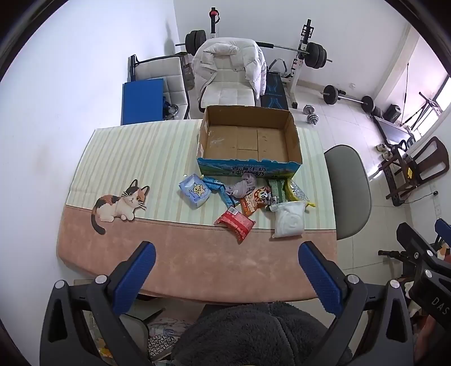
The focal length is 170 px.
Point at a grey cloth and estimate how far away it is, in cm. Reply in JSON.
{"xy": [244, 184], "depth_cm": 57.8}
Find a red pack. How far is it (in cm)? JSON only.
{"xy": [235, 222], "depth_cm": 54.2}
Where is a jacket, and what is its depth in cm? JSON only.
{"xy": [254, 63], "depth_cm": 108.3}
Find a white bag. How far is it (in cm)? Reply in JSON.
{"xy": [290, 220], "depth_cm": 51.4}
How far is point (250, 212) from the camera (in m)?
0.57
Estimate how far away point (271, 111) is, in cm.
60.6
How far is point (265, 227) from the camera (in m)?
0.56
